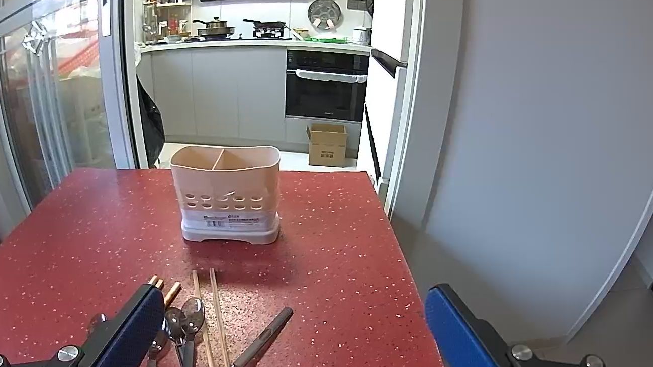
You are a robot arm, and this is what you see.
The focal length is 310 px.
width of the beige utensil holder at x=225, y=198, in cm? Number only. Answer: 15.3
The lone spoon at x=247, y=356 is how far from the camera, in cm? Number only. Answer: 30.3
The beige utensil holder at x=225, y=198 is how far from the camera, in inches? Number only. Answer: 17.1
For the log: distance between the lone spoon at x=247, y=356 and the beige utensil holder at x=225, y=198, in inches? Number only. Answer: 8.7
